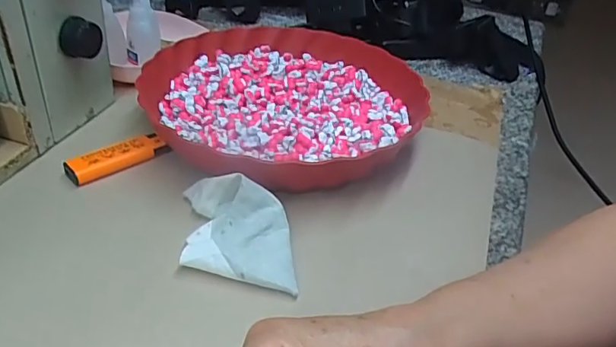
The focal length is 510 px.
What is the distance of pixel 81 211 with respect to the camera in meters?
0.365

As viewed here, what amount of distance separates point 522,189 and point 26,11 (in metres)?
0.420

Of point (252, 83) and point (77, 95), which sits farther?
point (252, 83)

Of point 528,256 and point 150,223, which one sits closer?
point 528,256

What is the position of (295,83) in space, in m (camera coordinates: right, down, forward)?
(-0.012, -0.089, 0.506)

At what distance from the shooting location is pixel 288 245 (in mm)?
341

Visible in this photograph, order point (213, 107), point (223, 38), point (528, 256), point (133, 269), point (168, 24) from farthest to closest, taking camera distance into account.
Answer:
point (168, 24) > point (223, 38) > point (213, 107) > point (133, 269) > point (528, 256)

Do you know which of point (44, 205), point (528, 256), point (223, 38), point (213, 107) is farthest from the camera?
point (223, 38)

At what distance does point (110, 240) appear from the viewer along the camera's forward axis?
34.4 centimetres

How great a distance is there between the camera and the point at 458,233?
0.472 m

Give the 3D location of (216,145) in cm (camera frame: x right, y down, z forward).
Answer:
(-7.4, -2.2, 41.4)

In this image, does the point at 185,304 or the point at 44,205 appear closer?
the point at 185,304

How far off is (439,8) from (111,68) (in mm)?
431

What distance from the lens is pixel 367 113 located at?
448 millimetres

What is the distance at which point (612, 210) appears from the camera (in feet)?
1.082

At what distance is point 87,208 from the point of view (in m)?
0.367

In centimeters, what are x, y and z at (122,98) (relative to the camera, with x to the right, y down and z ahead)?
(-18.0, -7.2, 49.5)

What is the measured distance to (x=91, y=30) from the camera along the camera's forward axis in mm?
410

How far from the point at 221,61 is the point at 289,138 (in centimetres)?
14.4

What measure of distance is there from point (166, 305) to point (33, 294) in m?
0.081

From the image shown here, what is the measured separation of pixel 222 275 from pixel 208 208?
57mm

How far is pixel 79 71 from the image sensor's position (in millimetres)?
432

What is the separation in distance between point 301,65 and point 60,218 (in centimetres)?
27.1
